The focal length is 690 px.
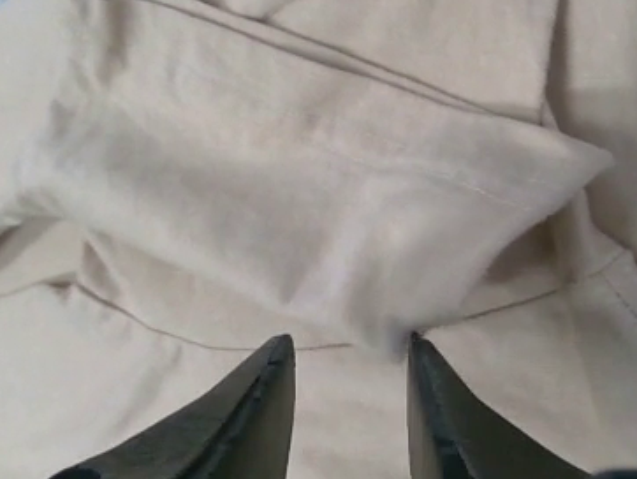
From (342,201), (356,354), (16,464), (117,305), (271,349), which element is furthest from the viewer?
(16,464)

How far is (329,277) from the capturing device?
0.192 metres

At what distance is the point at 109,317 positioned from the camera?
29.2 centimetres

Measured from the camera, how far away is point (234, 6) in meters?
0.209

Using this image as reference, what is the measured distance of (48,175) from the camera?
0.233 m

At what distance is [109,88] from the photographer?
0.232m

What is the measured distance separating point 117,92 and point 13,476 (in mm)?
239

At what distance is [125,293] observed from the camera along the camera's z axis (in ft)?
0.919

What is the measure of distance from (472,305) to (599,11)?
80 mm

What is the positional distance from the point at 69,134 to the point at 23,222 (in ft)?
0.317

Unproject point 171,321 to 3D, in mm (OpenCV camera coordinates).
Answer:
(-56, 31, 268)

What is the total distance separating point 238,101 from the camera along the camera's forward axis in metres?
0.209

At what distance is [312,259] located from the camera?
197 millimetres

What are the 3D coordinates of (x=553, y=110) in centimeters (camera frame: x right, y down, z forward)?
(5.8, -3.2, 16.7)

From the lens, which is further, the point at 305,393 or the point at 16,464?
the point at 16,464

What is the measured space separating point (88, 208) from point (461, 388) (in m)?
0.157

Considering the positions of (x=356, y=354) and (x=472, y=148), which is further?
(x=356, y=354)

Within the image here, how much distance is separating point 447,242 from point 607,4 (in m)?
0.066

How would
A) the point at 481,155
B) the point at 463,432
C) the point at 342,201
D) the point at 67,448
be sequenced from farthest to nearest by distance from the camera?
the point at 67,448, the point at 342,201, the point at 481,155, the point at 463,432

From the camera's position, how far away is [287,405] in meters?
0.148

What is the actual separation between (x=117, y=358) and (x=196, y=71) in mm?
137

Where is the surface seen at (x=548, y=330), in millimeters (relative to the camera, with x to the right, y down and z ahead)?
(60, 24, 176)

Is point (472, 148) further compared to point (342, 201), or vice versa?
point (342, 201)
